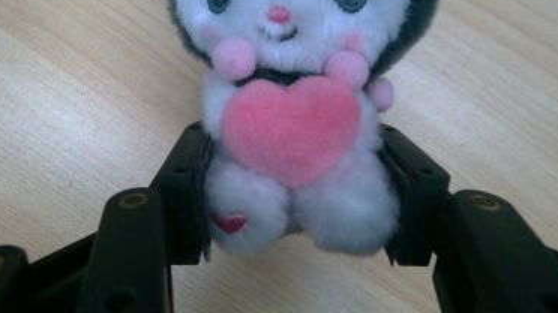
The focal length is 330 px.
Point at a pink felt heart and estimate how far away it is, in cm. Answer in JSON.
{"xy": [290, 126], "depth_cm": 6.0}
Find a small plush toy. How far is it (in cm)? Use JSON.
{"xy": [299, 23], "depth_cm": 6.3}
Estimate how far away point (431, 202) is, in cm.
7.0
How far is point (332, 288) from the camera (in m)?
0.15
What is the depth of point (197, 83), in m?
0.14
